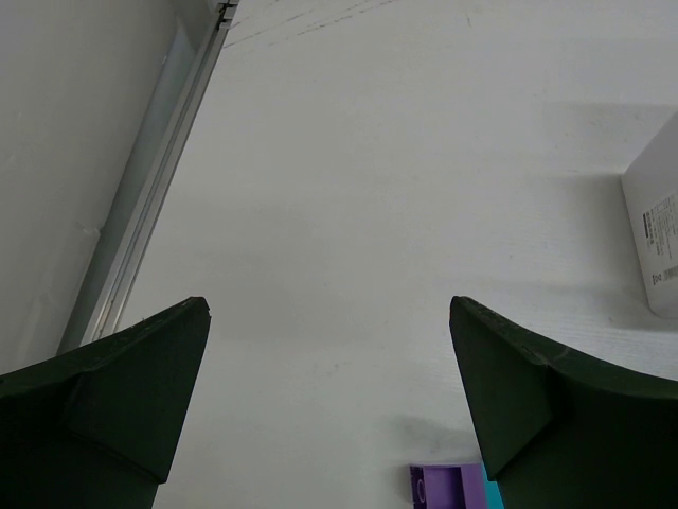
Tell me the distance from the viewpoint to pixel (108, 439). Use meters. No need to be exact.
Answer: 0.09 m
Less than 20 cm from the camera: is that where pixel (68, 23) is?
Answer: no
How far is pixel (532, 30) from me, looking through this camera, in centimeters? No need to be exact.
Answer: 47 cm
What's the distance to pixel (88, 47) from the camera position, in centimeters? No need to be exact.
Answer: 43 cm
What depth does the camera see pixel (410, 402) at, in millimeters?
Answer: 324 mm
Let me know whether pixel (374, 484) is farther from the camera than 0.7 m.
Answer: no
